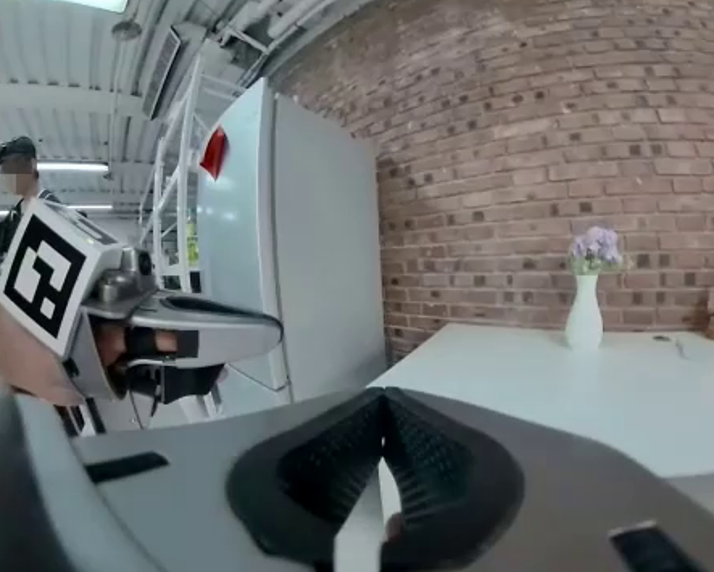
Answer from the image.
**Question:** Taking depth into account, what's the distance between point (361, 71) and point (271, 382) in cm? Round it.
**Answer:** ~144 cm.

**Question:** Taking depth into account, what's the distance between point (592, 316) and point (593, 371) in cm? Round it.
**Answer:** ~16 cm.

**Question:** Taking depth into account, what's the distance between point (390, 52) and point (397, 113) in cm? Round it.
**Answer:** ~38 cm.

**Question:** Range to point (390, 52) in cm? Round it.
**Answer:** ~89 cm.

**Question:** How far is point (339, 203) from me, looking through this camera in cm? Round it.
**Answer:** ~80 cm.

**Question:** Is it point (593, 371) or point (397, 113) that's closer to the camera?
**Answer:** Point (593, 371).

